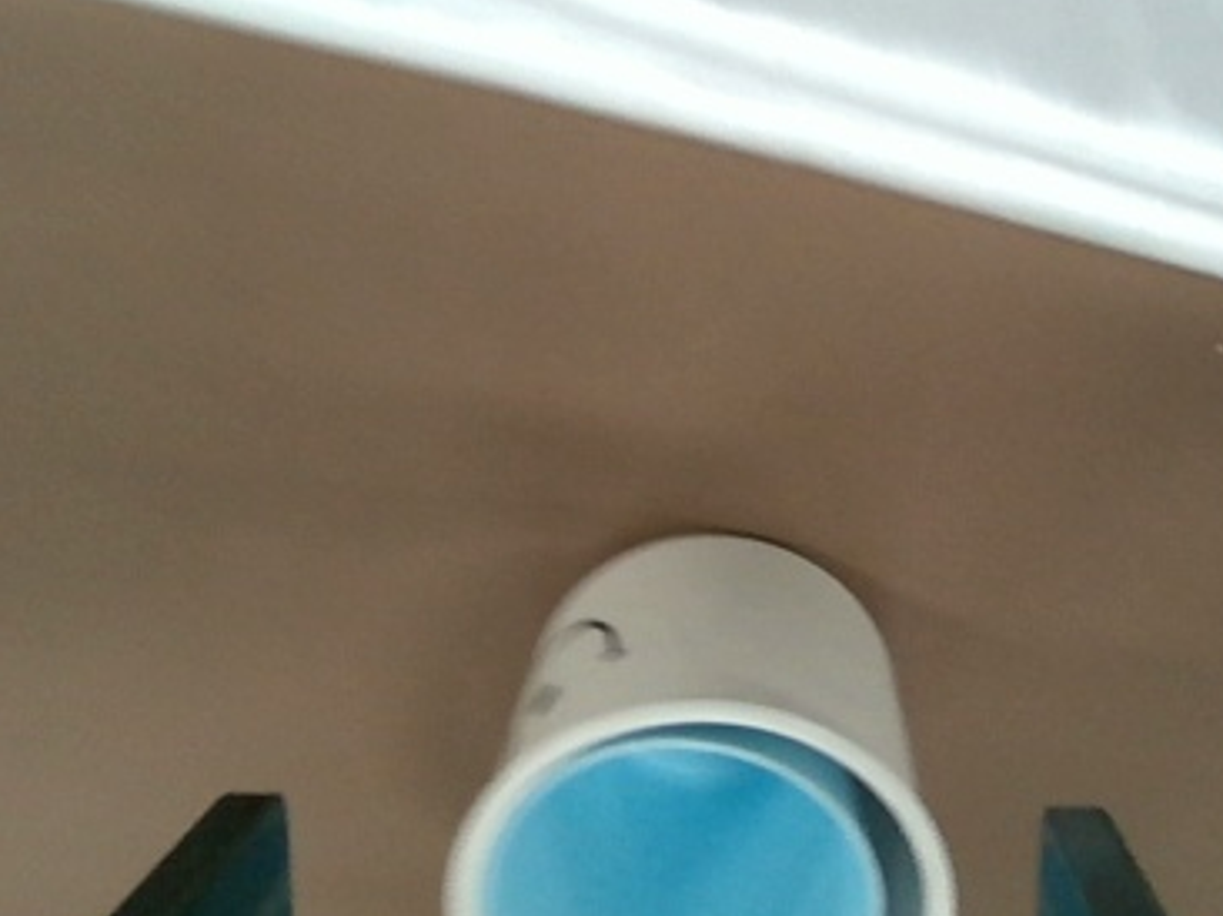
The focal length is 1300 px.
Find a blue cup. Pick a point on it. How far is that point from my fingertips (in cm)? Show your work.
Where the fingertips would meet: pixel (667, 868), depth: about 16.4 cm
Blue cup: pixel (666, 890), depth: about 25.8 cm
Forward = object depth - fingertip depth = 25.8 - 16.4 = 9.4 cm
Right of the fingertips: about -0.6 cm
Down from the fingertips: about 4.0 cm
Straight-line distance = sqrt(forward^2 + right^2 + down^2) = sqrt(9.4^2 + (-0.6)^2 + 4.0^2) = 10.2 cm
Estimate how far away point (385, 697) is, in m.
0.316
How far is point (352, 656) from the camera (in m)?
0.313
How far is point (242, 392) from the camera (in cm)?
29.2
